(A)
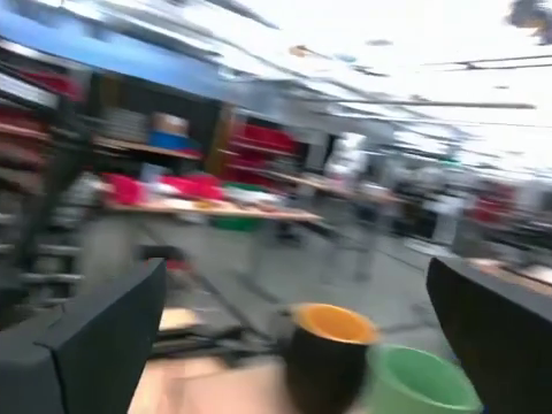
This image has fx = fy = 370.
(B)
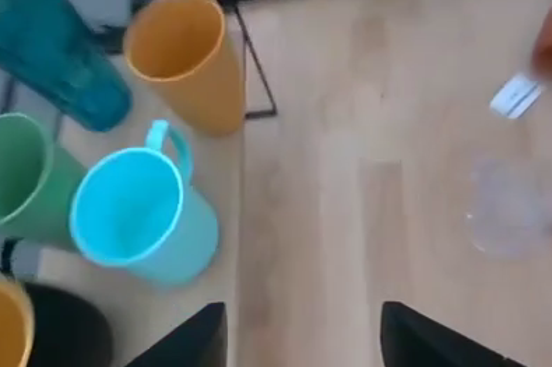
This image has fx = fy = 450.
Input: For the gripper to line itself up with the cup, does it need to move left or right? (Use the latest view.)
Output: left
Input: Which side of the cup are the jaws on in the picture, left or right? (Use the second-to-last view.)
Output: left
